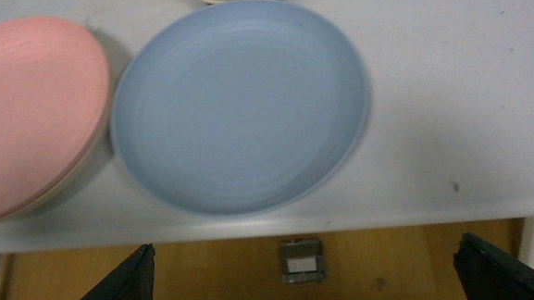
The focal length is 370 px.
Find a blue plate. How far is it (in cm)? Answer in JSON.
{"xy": [240, 107], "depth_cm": 33.9}
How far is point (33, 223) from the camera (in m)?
0.316
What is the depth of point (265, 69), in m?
0.353
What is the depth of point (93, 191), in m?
0.324
